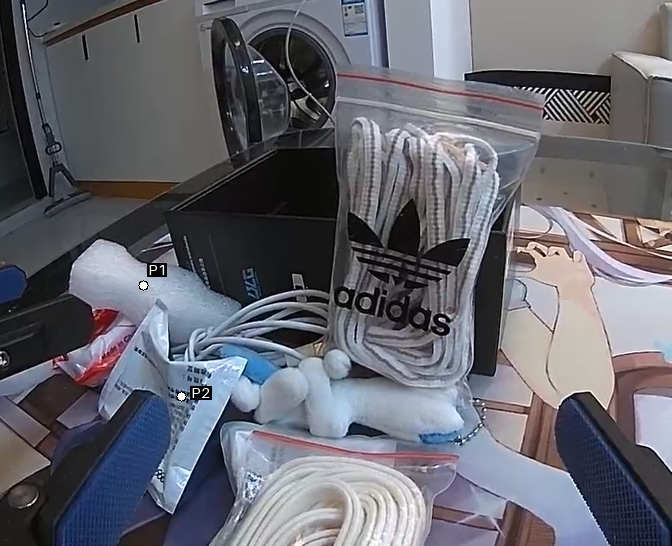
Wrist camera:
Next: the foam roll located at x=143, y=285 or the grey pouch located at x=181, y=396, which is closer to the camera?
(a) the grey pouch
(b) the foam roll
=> (a)
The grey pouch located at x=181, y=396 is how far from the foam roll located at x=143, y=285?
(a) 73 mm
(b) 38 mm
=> (a)
